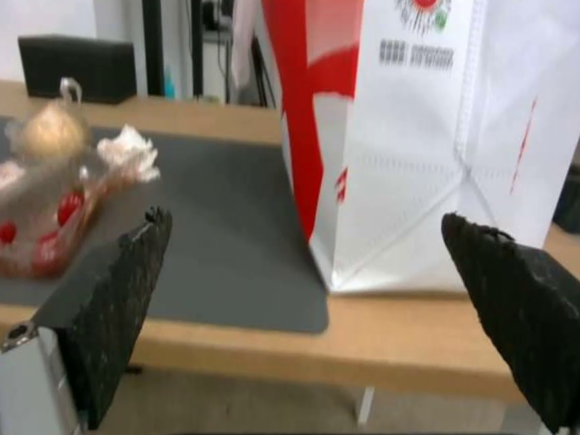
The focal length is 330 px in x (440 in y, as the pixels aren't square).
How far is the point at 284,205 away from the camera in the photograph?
17.57 inches

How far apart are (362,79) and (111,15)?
2.959 feet

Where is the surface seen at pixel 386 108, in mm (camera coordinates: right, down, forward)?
(77, -65, 261)

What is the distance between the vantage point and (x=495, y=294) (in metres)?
0.098

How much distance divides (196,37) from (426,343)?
4.775 feet

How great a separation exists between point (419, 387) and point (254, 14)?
30.9 centimetres

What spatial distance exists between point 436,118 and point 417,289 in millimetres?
124

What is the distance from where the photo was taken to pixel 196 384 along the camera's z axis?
3.781ft

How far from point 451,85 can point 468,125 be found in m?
0.030

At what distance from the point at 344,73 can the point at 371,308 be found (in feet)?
0.532

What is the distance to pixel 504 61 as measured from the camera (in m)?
0.256

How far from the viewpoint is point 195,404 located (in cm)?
109.2

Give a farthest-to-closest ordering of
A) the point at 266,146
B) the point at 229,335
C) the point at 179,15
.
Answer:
the point at 179,15
the point at 266,146
the point at 229,335

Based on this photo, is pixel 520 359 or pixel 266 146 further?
pixel 266 146

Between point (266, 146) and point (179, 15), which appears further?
point (179, 15)

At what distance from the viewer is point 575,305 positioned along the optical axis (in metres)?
0.077

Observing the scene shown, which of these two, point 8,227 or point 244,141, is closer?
point 8,227

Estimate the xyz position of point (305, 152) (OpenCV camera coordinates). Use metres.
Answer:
(0.015, -0.046, 0.307)

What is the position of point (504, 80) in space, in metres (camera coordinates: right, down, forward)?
(0.169, -0.081, 0.260)

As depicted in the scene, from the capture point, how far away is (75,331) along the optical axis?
7.5 centimetres

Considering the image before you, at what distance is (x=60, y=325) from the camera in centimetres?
7.3

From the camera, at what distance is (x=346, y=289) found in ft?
1.023

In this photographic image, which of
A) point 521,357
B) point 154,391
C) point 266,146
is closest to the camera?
point 521,357
